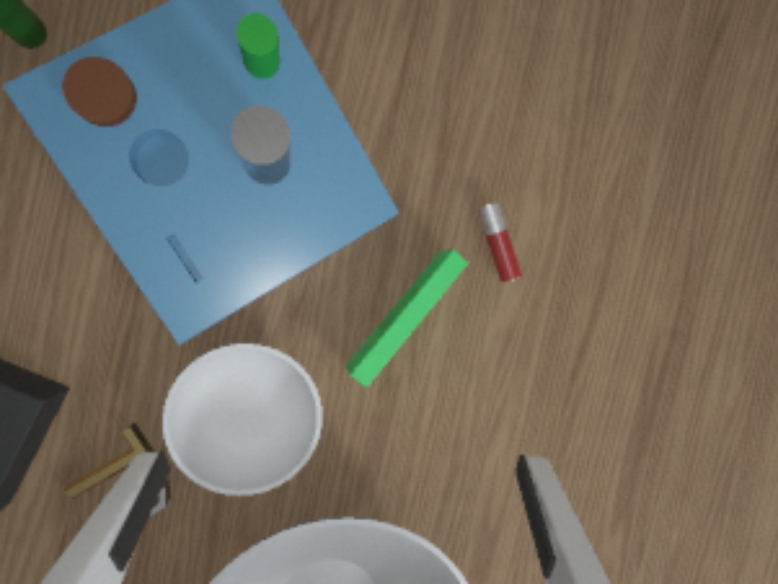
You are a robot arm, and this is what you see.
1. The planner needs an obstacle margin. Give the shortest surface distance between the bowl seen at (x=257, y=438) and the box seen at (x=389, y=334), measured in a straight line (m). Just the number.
0.021
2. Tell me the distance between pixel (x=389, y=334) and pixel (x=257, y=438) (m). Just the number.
0.105
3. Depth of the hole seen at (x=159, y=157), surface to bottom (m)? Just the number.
0.012
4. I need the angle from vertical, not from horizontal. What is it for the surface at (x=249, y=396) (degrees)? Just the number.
90
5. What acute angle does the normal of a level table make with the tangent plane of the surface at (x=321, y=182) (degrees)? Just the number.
90
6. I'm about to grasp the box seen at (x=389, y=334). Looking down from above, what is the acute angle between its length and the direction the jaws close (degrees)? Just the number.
50
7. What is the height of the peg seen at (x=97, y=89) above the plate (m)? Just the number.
0.008
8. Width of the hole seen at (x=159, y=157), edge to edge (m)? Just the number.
0.031
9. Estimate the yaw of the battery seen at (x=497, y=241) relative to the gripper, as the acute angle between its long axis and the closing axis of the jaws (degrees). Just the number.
70
